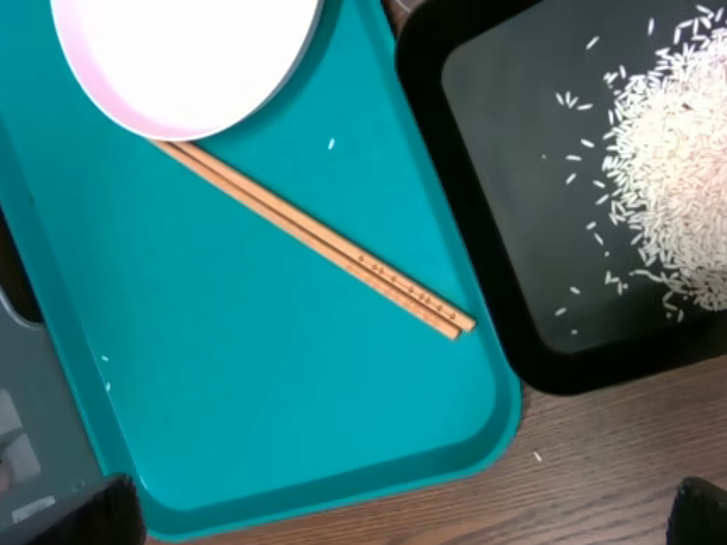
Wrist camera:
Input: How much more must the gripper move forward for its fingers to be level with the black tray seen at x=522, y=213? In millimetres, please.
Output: 200 mm
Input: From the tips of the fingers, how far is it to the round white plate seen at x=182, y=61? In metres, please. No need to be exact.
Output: 0.32 m
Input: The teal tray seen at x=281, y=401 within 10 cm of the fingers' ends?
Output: No
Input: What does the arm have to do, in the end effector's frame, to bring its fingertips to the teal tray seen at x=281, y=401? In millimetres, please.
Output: Left by 77 mm / down by 128 mm / forward by 215 mm
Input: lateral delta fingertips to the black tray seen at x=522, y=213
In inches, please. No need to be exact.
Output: Right by 2 in
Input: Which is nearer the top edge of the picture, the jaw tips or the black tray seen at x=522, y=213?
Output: The black tray seen at x=522, y=213
